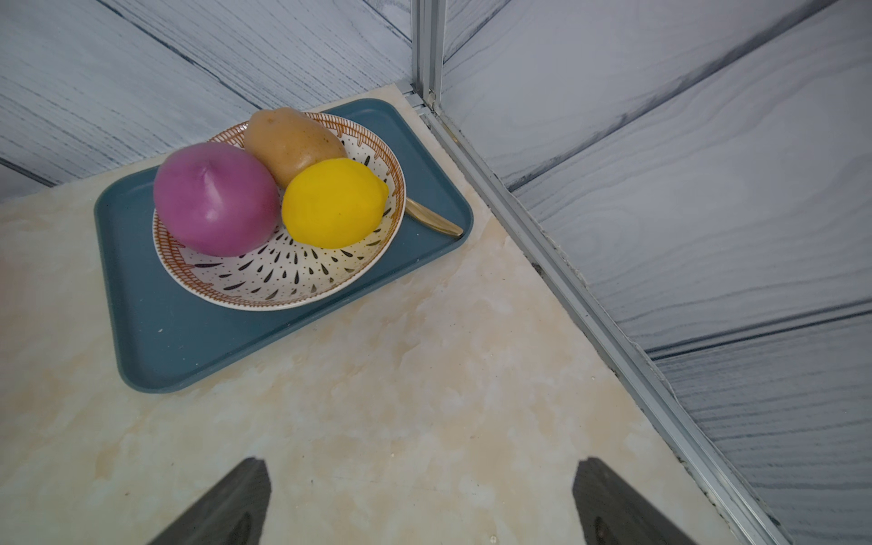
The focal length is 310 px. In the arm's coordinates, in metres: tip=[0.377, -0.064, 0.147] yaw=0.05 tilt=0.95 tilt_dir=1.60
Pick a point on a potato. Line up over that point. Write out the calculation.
Potato: pixel (291, 141)
Where the gripper would land: (427, 457)
Offset right in the image ≈ -0.115 m
Offset up in the image ≈ 0.209 m
Image right, in the arm's axes = (cos(yaw), sin(yaw)) = (cos(0.05), sin(0.05)) = (0.999, 0.050)
Image up, in the arm's axes = (-sin(yaw), cos(yaw)) = (-0.050, 0.999)
Move = offset right × image right + offset up × image up = -0.115 × (0.999, 0.050) + 0.209 × (-0.050, 0.999) = (-0.125, 0.203) m
Goal = tip + move = (0.377, -0.064) + (-0.125, 0.203) = (0.252, 0.139) m
Length of the move = √((-0.125)² + 0.203²) = 0.238 m
Lined up already (within 0.02 m)? 0.238 ≥ 0.02, so no
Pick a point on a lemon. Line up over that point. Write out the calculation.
Lemon: pixel (335, 201)
Where the gripper would land: (427, 457)
Offset right in the image ≈ -0.071 m
Offset up in the image ≈ 0.152 m
Image right, in the arm's axes = (cos(yaw), sin(yaw)) = (cos(0.05), sin(0.05)) = (0.999, 0.050)
Image up, in the arm's axes = (-sin(yaw), cos(yaw)) = (-0.050, 0.999)
Move = offset right × image right + offset up × image up = -0.071 × (0.999, 0.050) + 0.152 × (-0.050, 0.999) = (-0.079, 0.148) m
Goal = tip + move = (0.377, -0.064) + (-0.079, 0.148) = (0.298, 0.084) m
Length of the move = √((-0.079)² + 0.148²) = 0.168 m
Lined up already (within 0.02 m)? 0.168 ≥ 0.02, so no
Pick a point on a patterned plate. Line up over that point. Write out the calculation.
Patterned plate: pixel (282, 278)
Where the gripper would land: (427, 457)
Offset right in the image ≈ -0.121 m
Offset up in the image ≈ 0.120 m
Image right, in the arm's axes = (cos(yaw), sin(yaw)) = (cos(0.05), sin(0.05)) = (0.999, 0.050)
Image up, in the arm's axes = (-sin(yaw), cos(yaw)) = (-0.050, 0.999)
Move = offset right × image right + offset up × image up = -0.121 × (0.999, 0.050) + 0.120 × (-0.050, 0.999) = (-0.127, 0.114) m
Goal = tip + move = (0.377, -0.064) + (-0.127, 0.114) = (0.250, 0.050) m
Length of the move = √((-0.127)² + 0.114²) = 0.171 m
Lined up already (within 0.02 m)? 0.171 ≥ 0.02, so no
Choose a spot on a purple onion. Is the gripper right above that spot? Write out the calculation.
Purple onion: pixel (215, 197)
Where the gripper would land: (427, 457)
Offset right in the image ≈ -0.150 m
Offset up in the image ≈ 0.146 m
Image right, in the arm's axes = (cos(yaw), sin(yaw)) = (cos(0.05), sin(0.05)) = (0.999, 0.050)
Image up, in the arm's axes = (-sin(yaw), cos(yaw)) = (-0.050, 0.999)
Move = offset right × image right + offset up × image up = -0.150 × (0.999, 0.050) + 0.146 × (-0.050, 0.999) = (-0.157, 0.138) m
Goal = tip + move = (0.377, -0.064) + (-0.157, 0.138) = (0.220, 0.074) m
Length of the move = √((-0.157)² + 0.138²) = 0.209 m
Lined up (within 0.02 m)? 0.209 ≥ 0.02, so no
